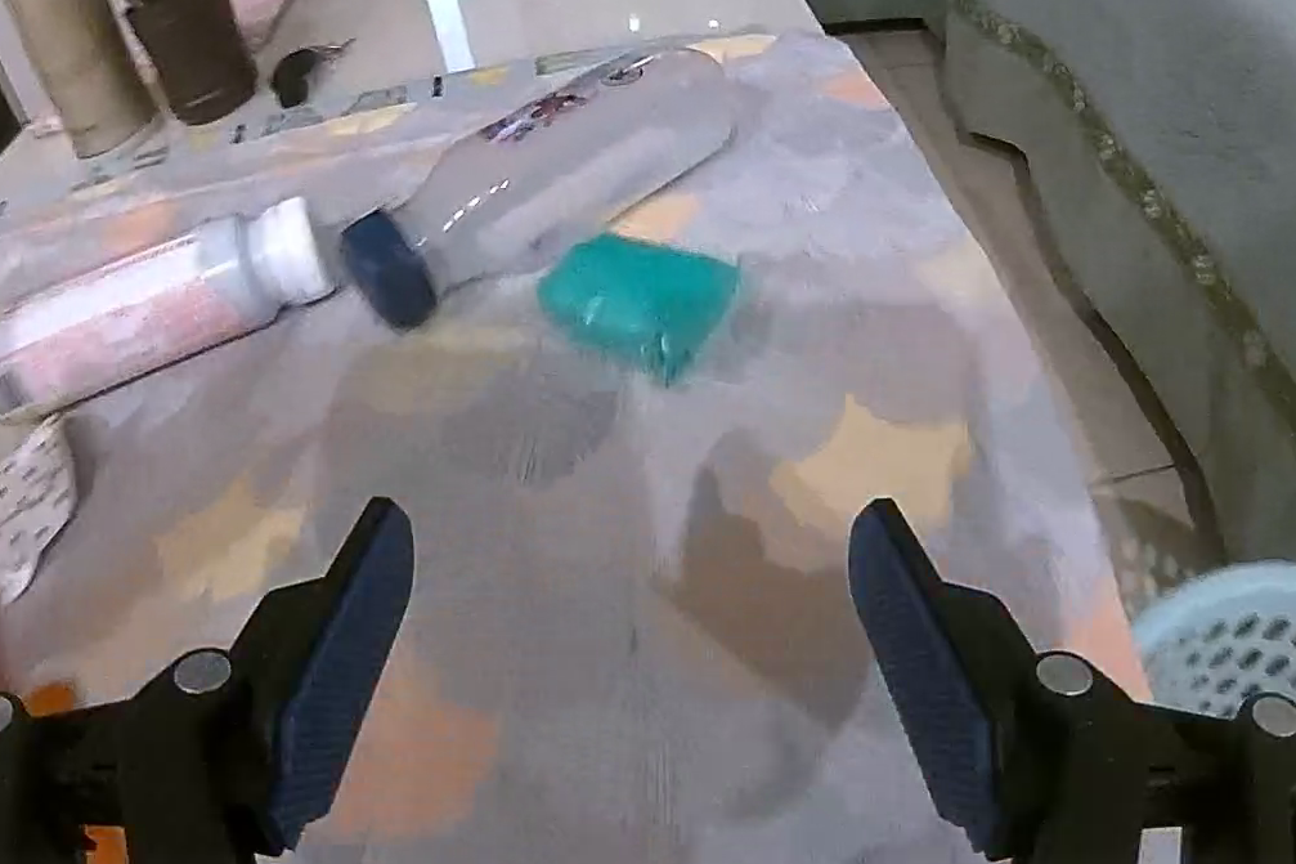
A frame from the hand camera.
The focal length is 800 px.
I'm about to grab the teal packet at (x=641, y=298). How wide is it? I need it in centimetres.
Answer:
5.2 cm.
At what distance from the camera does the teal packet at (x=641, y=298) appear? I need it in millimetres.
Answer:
231 mm.
